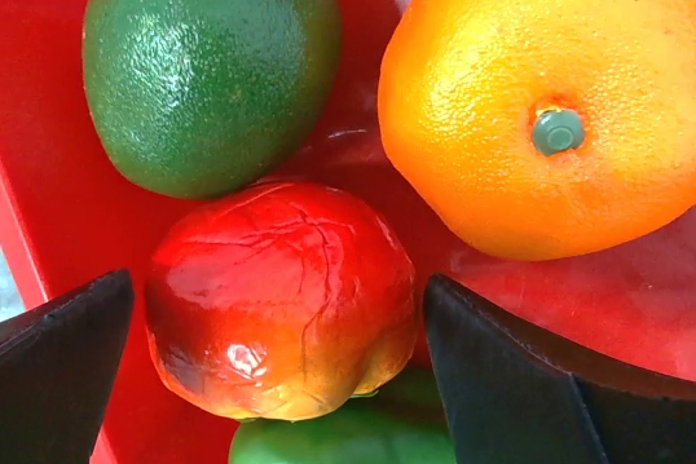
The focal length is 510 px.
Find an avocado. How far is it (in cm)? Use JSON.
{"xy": [214, 25], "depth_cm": 10.9}
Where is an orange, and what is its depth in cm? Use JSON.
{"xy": [562, 14], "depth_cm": 9.0}
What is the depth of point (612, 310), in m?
0.16
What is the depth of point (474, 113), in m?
0.10
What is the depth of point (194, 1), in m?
0.11
